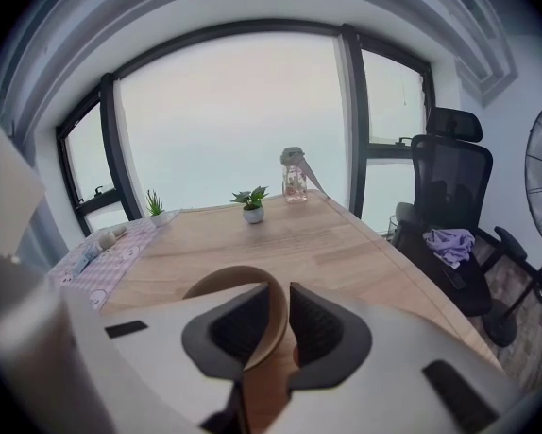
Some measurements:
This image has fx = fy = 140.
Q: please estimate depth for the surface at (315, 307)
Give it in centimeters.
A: 7
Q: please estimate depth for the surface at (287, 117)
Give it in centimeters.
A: 75
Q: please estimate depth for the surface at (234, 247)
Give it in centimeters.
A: 31
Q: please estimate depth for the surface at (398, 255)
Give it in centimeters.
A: 20
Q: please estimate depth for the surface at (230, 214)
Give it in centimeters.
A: 48
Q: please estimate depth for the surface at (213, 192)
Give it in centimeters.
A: 91
